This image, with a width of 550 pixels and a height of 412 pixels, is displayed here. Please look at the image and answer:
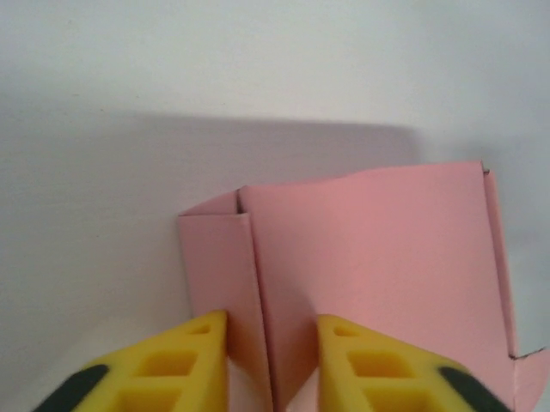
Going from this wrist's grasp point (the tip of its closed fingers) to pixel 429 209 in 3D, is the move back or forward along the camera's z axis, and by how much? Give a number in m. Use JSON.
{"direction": "forward", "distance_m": 0.040}

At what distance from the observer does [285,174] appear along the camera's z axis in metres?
0.141

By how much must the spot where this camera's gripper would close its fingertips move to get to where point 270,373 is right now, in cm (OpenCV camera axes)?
(-0.2, 0.7, -1.0)

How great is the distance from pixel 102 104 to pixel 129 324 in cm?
6.6

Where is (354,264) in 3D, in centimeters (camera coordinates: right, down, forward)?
(2.5, 1.8, 10.3)

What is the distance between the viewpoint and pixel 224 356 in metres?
0.079

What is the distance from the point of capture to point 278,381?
82 mm

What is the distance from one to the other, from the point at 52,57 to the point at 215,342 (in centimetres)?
8.8

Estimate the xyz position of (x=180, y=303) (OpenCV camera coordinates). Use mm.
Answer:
(-30, 32, 111)

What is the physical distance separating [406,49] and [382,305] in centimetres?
16.6

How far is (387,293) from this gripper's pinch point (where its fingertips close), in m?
0.041

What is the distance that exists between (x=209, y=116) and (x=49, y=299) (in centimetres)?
7.5

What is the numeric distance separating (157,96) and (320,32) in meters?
0.090

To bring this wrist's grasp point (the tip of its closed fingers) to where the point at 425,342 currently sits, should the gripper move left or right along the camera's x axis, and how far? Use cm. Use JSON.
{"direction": "right", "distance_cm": 5.4}

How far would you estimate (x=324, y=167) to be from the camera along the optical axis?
0.512ft

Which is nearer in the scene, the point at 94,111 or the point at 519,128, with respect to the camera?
the point at 94,111

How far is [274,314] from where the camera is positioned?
0.271 ft

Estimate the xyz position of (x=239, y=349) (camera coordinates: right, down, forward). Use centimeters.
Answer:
(-0.9, 3.8, 8.8)

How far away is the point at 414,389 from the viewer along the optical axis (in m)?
0.058

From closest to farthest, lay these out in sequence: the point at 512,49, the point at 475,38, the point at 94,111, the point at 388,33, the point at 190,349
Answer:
the point at 190,349 → the point at 94,111 → the point at 388,33 → the point at 475,38 → the point at 512,49

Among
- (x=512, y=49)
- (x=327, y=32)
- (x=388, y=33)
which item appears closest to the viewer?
(x=327, y=32)

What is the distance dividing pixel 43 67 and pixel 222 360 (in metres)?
0.090

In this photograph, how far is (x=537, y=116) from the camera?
35.9 centimetres

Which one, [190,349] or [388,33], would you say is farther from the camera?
[388,33]

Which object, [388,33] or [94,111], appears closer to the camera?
[94,111]

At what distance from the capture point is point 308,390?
3.48 inches

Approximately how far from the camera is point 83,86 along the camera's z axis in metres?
0.097
